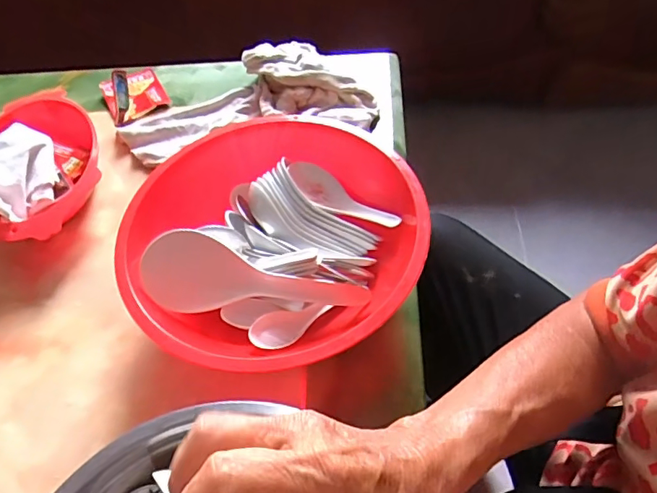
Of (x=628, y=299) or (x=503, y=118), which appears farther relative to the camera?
(x=503, y=118)

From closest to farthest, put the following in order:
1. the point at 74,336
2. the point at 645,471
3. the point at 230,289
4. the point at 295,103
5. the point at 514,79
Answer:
the point at 645,471 < the point at 230,289 < the point at 74,336 < the point at 295,103 < the point at 514,79

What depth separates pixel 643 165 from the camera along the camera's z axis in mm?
1471

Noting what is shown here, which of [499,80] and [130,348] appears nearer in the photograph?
[130,348]

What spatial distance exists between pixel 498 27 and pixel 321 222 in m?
0.897

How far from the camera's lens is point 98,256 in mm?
511

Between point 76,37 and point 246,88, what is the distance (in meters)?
0.770

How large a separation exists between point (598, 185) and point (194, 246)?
57.13 inches

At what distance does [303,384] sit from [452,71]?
103.4 centimetres

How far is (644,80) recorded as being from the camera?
1300 mm

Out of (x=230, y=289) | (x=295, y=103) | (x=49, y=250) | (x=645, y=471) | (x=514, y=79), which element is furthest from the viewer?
(x=514, y=79)

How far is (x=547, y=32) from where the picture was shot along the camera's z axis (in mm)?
1158

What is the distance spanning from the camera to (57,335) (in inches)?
18.07

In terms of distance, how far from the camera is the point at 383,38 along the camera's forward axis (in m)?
1.091

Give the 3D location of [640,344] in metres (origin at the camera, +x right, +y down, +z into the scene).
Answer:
(0.184, 0.058, 0.298)

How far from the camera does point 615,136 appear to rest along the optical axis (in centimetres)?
141.5

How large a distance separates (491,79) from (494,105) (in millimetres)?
80

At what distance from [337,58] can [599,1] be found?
79.2 centimetres

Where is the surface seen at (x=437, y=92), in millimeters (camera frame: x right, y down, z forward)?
(271, -382, 1260)

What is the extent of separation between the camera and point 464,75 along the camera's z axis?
125.1cm

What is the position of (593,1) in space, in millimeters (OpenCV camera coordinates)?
(578, -536, 1107)

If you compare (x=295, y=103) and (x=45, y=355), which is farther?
(x=295, y=103)

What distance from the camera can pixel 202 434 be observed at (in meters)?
0.217
